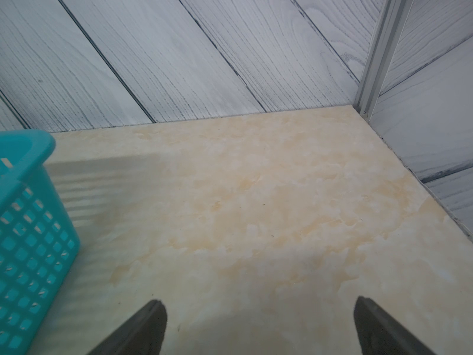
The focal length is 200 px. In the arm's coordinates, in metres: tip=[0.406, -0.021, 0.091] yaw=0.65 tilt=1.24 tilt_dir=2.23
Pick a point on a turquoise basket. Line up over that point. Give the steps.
Turquoise basket: pixel (29, 237)
Spot straight below the gripper: (265, 337)
Gap right in the picture ≈ -0.172 m
Gap up in the picture ≈ 0.045 m
Picture right, in the arm's axes = (cos(yaw), sin(yaw)) = (cos(0.65), sin(0.65)) = (0.796, 0.605)
Picture up, in the arm's axes = (-sin(yaw), cos(yaw)) = (-0.605, 0.796)
Move = gap right * picture right + gap up * picture up = -0.172 * (0.796, 0.605) + 0.045 * (-0.605, 0.796) = (-0.164, -0.068) m
Goal = tip + move = (0.406, -0.021) + (-0.164, -0.068) = (0.242, -0.089) m
Distance to move = sqrt((-0.164)^2 + (-0.068)^2) = 0.178 m
Lined up to begin with (within 0.02 m)? 0.178 >= 0.02, so no
